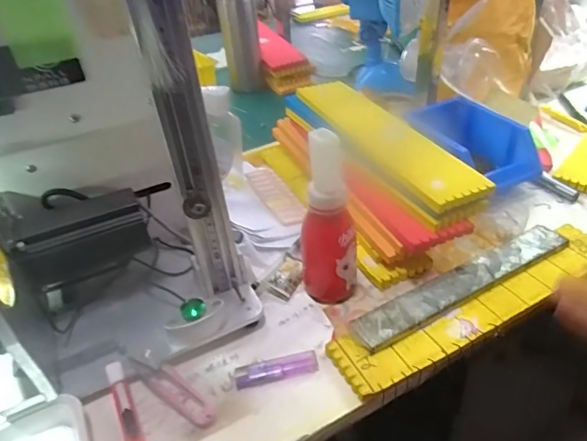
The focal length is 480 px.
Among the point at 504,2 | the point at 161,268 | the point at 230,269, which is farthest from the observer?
the point at 504,2

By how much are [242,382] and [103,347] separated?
0.15 metres

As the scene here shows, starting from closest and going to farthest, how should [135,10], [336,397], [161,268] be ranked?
[135,10]
[336,397]
[161,268]

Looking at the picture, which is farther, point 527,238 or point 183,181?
point 527,238

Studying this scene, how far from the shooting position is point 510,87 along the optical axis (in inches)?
30.74

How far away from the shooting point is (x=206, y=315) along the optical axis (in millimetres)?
466

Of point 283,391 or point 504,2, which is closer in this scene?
point 283,391

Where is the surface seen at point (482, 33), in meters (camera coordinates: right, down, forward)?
(0.324, -0.320, 0.792)

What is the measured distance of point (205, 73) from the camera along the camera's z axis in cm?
107.3

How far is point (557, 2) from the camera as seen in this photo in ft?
3.23

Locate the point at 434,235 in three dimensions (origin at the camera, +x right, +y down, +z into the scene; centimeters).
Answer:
(15.2, 1.6, 50.0)

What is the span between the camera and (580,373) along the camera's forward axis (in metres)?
0.96

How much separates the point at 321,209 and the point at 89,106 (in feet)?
0.79

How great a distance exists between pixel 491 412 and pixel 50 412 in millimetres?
676

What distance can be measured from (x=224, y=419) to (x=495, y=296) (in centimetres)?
29.6

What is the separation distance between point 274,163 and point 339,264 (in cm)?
34.2

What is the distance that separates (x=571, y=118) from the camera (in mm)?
827

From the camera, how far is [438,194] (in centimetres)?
49.3

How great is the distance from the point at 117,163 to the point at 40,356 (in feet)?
0.67

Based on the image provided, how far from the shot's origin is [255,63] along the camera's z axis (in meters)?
1.10

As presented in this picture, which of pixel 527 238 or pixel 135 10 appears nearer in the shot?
pixel 135 10

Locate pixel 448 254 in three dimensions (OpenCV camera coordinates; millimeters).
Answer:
(190, 41, 570)

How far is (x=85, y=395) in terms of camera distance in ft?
1.47
